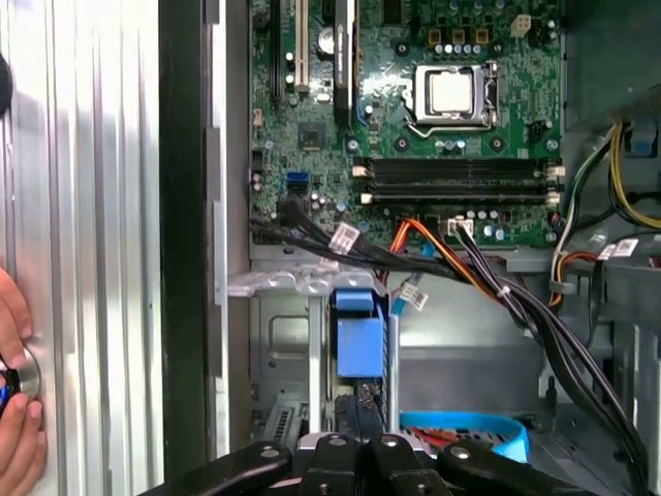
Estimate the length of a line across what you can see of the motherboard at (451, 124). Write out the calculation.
True span ~ 24.3 cm
Endpoints: (252, 124), (560, 124)
Span in the image = 560 - 252 = 308 px
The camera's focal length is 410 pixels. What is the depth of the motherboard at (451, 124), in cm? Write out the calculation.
Distance from the camera = focal length * true span / span in the image = 410 * 24.3 / 308 = 32.3 cm
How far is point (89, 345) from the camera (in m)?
0.352
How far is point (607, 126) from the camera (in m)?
0.316
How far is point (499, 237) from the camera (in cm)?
31.6
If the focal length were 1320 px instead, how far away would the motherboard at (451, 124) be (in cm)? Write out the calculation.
Distance from the camera = focal length * true span / span in the image = 1320 * 24.3 / 308 = 104.1 cm
